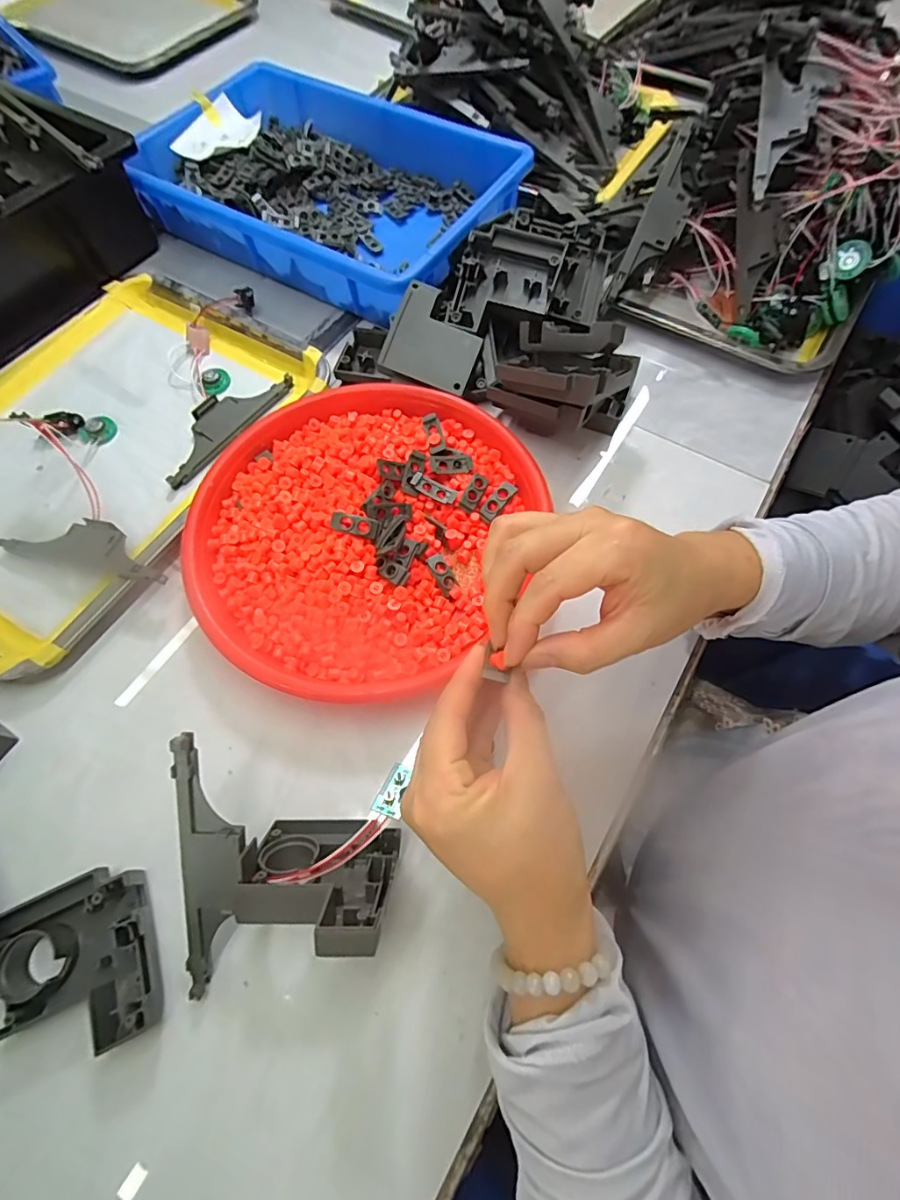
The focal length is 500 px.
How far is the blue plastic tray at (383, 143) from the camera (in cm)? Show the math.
Edges: (141, 135), (466, 239)
True size ≈ 35.1 cm
Size in the image = √((466 - 141)² + (239 - 135)²) = 341 px
Distance = focal length · true size / size in the image = 500 · 35.1 / 341 = 51.5 cm
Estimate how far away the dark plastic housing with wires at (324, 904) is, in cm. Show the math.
Edges: (193, 734), (193, 1000)
True size ≈ 13.7 cm
Size in the image = 1000 - 734 = 266 px
Distance = focal length · true size / size in the image = 500 · 13.7 / 266 = 25.8 cm
